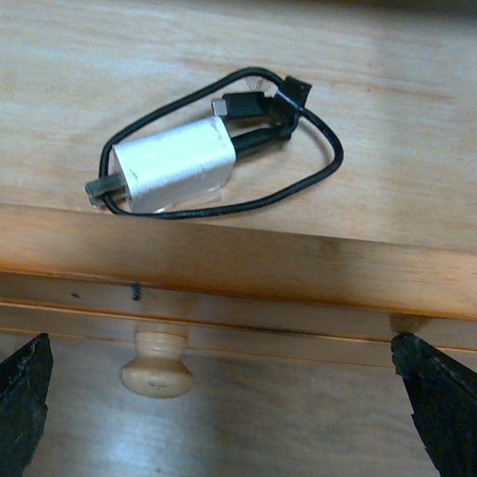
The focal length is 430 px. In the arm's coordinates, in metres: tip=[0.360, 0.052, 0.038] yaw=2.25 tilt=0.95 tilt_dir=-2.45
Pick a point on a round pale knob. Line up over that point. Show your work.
Round pale knob: at (157, 375)
Where the gripper would land: (217, 343)
Gap right in the image ≈ -0.016 m
Gap up in the image ≈ -0.004 m
Image right, in the arm's axes = (cos(yaw), sin(yaw)) = (cos(2.25), sin(2.25)) = (-0.628, 0.778)
Image up, in the arm's axes = (-sin(yaw), cos(yaw)) = (-0.778, -0.628)
Move = gap right × image right + gap up × image up = -0.016 × (-0.628, 0.778) + (-0.004) × (-0.778, -0.628) = (0.013, -0.010) m
New position = tip + move = (0.360, 0.052) + (0.013, -0.010) = (0.373, 0.042) m
Length of the move = √(0.013² + (-0.010)²) = 0.016 m
Lined up before the move (within 0.02 m)? 0.016 < 0.02, so yes
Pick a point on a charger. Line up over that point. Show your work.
Charger: at (168, 172)
Where the gripper would land: (217, 343)
Gap right in the image ≈ -0.015 m
Gap up in the image ≈ 0.075 m
Image right, in the arm's axes = (cos(yaw), sin(yaw)) = (cos(2.25), sin(2.25)) = (-0.628, 0.778)
Image up, in the arm's axes = (-sin(yaw), cos(yaw)) = (-0.778, -0.628)
Move = gap right × image right + gap up × image up = -0.015 × (-0.628, 0.778) + 0.075 × (-0.778, -0.628) = (-0.049, -0.059) m
New position = tip + move = (0.360, 0.052) + (-0.049, -0.059) = (0.311, -0.007) m
Length of the move = √((-0.049)² + (-0.059)²) = 0.077 m
Lined up before the move (within 0.02 m)? 0.077 ≥ 0.02, so no
